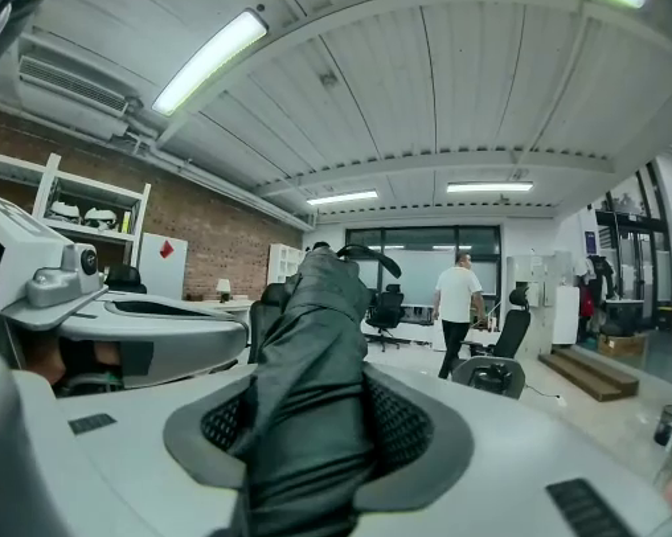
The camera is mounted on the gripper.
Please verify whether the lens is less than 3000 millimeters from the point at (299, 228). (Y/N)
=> N.
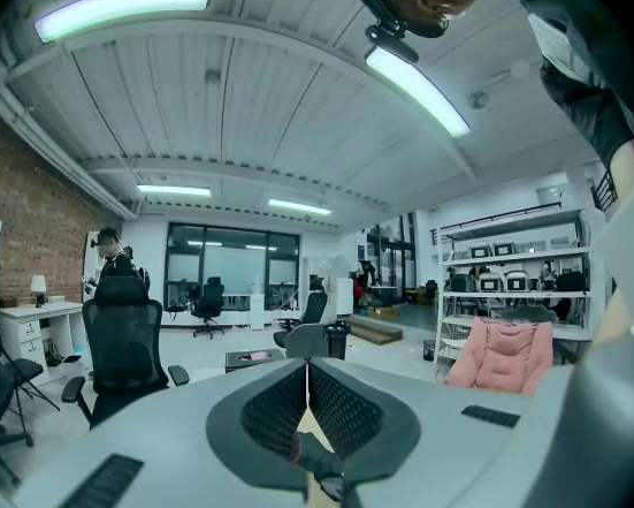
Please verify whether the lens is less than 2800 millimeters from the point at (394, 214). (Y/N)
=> N.
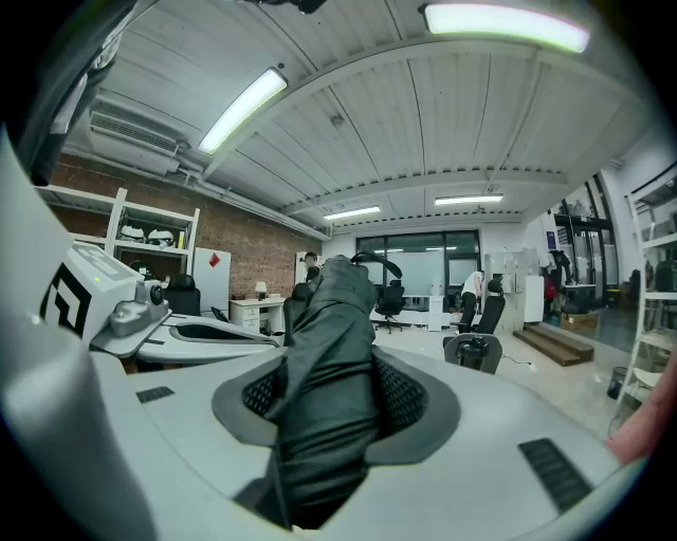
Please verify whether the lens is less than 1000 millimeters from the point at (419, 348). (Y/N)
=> N.
